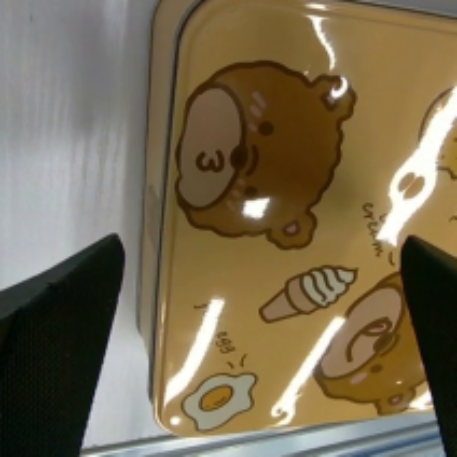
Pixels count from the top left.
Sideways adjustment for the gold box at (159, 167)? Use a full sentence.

The side offset from the fingertips to the gold box at (159, 167) works out to 1.3 inches left.

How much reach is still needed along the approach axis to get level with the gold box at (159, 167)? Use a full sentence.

Along the tool axis, the gold box at (159, 167) sits beyond the tool tip by 0.9 inches.

